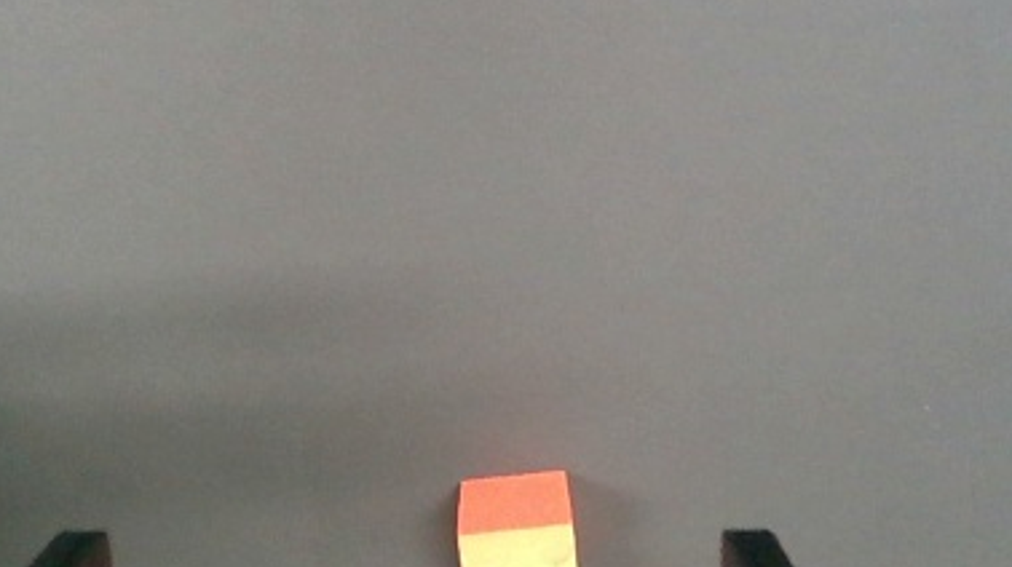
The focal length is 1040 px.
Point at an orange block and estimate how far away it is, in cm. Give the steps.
Position in the image: (515, 517)
Edge pixels: (462, 561), (574, 550)
Size in pixels = √((574 − 462)² + (561 − 550)²) = 113 px
True size ≈ 5.9 cm
Distance from the camera = focal length × true size ÷ size in pixels = 1040 × 5.9 ÷ 113 = 54.3 cm
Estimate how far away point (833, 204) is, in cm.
55.2
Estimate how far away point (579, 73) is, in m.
0.541
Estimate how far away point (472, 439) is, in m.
0.587
